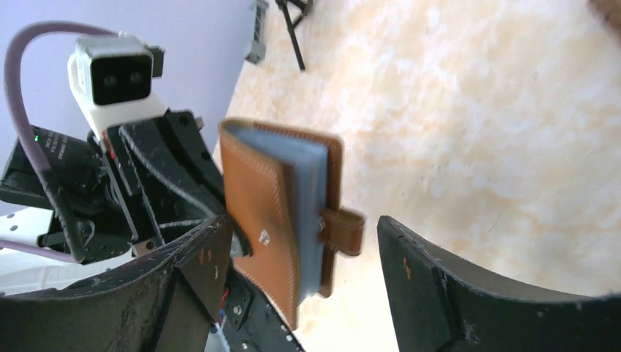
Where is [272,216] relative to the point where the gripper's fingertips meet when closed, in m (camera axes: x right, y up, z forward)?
(-0.015, 0.001, 0.010)

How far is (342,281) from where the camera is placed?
0.364 m

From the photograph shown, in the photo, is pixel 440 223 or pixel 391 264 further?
pixel 440 223

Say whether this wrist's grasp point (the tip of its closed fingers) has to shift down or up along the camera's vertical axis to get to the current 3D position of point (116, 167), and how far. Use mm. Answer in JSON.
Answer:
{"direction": "up", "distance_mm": 28}

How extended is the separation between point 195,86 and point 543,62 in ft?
2.132

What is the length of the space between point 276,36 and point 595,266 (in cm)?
57.8

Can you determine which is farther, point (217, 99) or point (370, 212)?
point (217, 99)

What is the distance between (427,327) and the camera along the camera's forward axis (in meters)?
0.088

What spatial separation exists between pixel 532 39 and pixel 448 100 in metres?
0.078

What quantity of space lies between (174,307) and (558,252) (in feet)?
0.821

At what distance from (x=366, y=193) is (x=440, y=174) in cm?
9.0

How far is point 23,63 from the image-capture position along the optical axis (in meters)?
0.541

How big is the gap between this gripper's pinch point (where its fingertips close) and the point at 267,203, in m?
0.021

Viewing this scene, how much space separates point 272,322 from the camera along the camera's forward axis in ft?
1.454

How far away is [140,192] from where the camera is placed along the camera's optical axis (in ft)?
0.721

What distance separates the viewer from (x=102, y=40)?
21.2cm

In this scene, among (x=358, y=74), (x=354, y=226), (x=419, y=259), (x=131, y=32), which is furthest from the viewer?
(x=131, y=32)

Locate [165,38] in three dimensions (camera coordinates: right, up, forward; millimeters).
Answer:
(-297, 286, 644)

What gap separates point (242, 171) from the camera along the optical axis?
16.3cm

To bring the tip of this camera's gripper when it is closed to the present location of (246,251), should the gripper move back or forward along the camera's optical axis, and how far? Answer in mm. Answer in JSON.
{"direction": "forward", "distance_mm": 40}

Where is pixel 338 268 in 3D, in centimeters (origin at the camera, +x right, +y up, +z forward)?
(3.3, -10.6, 37.4)

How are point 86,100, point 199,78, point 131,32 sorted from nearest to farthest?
point 86,100 < point 131,32 < point 199,78

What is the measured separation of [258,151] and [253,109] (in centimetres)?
49.1

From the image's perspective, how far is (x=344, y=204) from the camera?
15.16 inches

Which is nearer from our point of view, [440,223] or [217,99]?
[440,223]

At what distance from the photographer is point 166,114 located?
238 millimetres

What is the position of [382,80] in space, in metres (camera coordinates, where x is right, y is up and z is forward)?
(0.086, 0.116, 0.377)
